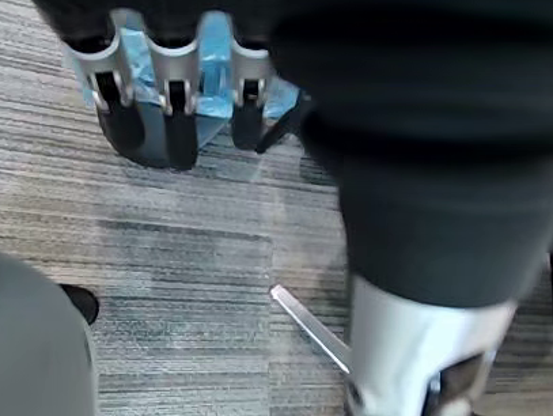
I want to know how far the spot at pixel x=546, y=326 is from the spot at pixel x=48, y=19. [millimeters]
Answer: 988 mm.
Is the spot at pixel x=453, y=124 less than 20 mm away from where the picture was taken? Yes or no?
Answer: No.
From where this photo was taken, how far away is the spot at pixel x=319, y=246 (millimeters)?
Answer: 716 mm.
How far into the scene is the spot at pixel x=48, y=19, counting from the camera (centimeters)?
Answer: 8.3 cm.
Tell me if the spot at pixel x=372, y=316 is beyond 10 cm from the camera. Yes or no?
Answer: No.
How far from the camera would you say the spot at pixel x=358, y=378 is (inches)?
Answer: 3.2 in.
